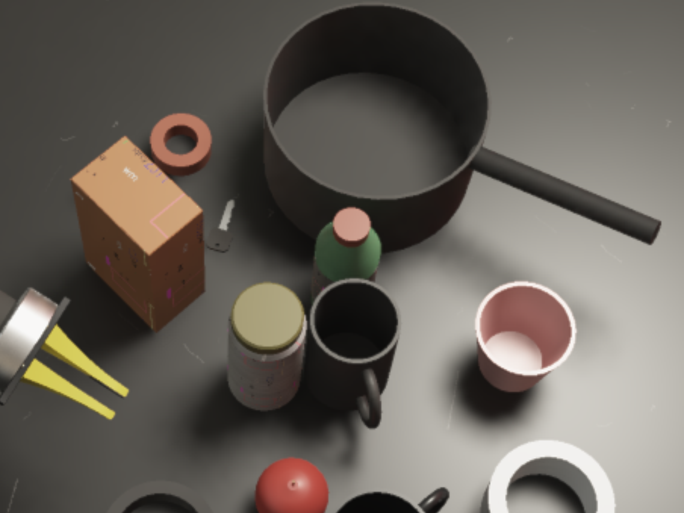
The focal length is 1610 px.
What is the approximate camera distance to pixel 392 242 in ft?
4.768

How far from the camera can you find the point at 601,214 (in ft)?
4.432

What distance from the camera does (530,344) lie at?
56.62 inches

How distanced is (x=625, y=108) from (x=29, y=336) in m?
0.652

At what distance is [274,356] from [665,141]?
1.574 feet

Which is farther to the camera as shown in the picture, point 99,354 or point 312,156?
point 312,156

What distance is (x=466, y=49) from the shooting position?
1436 mm

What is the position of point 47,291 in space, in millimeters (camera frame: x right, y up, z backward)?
(-263, -31, -1434)

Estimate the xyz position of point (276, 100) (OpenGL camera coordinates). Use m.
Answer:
(-0.061, 0.144, -1.483)

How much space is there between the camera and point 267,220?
147.8cm

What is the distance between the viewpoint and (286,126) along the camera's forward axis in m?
1.517

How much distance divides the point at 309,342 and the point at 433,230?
0.645ft

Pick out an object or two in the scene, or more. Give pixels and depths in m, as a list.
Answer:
- pot [394, 129]: 1.523 m
- jar [265, 345]: 1.272 m
- key [221, 233]: 1.466 m

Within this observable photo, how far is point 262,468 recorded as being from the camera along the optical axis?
4.520ft

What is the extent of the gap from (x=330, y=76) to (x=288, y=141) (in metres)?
0.082

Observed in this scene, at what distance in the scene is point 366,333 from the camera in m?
1.421
